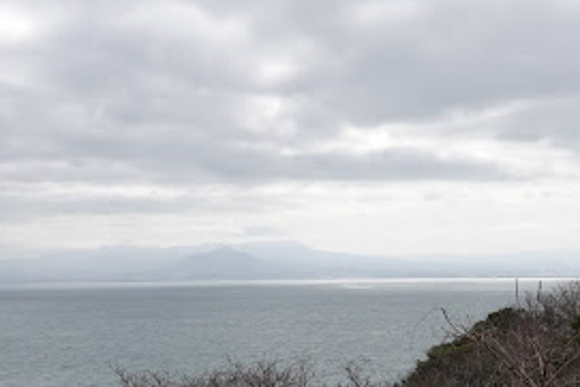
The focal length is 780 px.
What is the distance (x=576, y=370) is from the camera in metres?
12.4

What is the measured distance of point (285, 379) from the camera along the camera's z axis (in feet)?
52.3

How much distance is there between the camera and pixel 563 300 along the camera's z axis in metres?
27.5

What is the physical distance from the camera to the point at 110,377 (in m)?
35.7
